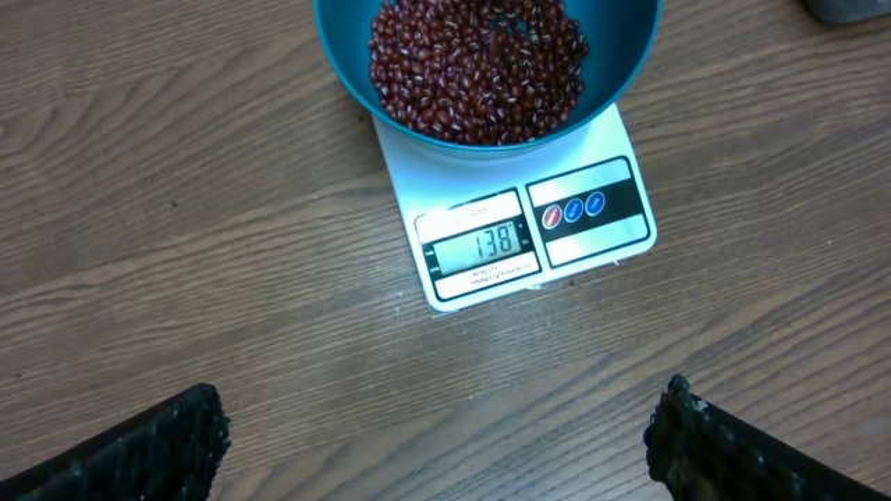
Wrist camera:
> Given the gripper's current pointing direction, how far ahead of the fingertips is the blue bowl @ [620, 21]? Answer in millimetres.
About 193 millimetres.
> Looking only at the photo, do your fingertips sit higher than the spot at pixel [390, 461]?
Yes.
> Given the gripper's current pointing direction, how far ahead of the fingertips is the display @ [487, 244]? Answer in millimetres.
About 186 millimetres.
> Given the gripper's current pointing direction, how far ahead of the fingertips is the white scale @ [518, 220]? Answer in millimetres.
About 193 millimetres.
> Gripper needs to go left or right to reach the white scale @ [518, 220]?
Right.
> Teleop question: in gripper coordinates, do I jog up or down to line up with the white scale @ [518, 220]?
Down.
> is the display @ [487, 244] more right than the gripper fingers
Yes.
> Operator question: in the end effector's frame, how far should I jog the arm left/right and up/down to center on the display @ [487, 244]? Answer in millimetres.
26 millimetres to the right; 48 millimetres down.
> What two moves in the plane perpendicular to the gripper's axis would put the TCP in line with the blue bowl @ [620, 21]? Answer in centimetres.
9.1 centimetres to the right; 7.7 centimetres up.
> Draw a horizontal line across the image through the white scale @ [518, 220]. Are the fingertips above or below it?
Below.
